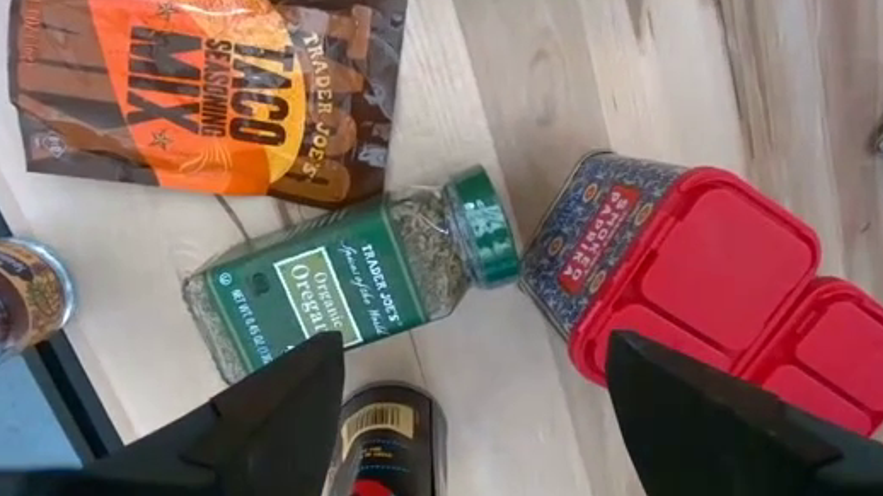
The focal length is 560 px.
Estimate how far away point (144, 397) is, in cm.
23.2
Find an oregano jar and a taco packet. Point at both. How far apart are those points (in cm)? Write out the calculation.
Oregano jar: at (352, 287), depth ≈ 17.9 cm
Taco packet: at (198, 74), depth ≈ 18.6 cm
Gap in the image plane ≈ 8.9 cm
Depth gap = 18.6 − 17.9 = 0.7 cm
Straight-line distance = √(gap in the image plane² + depth gap²) = √(8.9² + 0.7²) = 8.9 cm
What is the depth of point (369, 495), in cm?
17.0
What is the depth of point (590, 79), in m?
0.209
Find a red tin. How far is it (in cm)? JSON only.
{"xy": [708, 278], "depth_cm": 14.5}
